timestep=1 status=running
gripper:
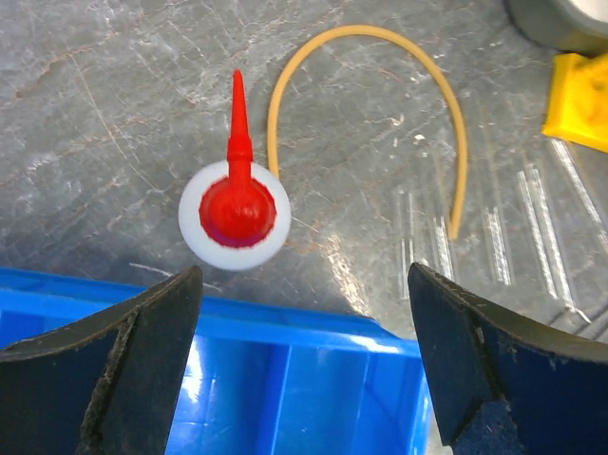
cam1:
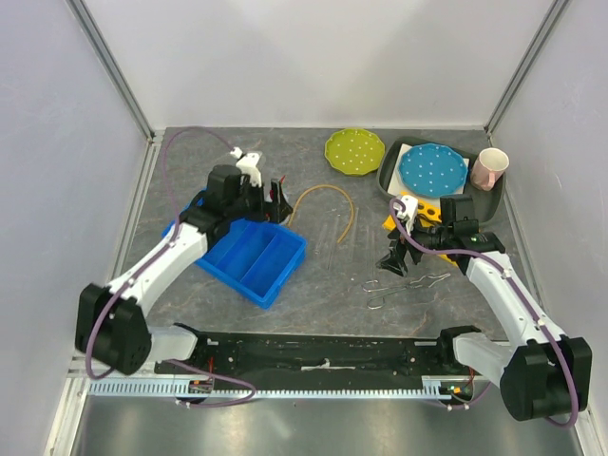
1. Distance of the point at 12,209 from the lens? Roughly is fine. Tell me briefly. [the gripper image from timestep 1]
Depth: 26 cm.
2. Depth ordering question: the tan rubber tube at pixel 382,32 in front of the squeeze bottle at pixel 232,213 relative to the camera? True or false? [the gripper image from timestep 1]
False
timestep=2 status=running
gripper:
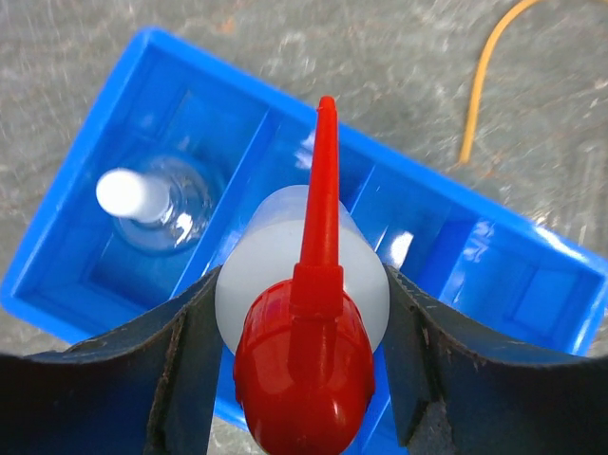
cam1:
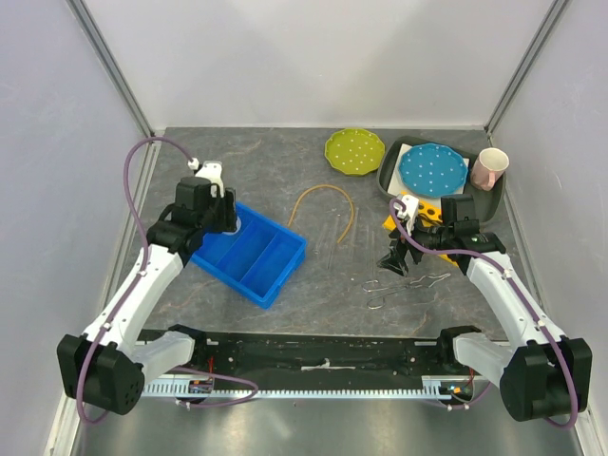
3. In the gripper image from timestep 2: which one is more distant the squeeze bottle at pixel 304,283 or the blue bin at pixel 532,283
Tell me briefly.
The blue bin lies farther out.
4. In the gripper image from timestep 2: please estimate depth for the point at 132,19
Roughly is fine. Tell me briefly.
The depth is 31 cm.
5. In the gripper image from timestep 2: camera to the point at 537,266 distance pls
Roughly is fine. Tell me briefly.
About 30 cm from the camera.
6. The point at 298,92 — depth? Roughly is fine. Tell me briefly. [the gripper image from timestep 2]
Maybe 32 cm.
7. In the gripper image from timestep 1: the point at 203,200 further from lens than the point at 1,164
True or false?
False
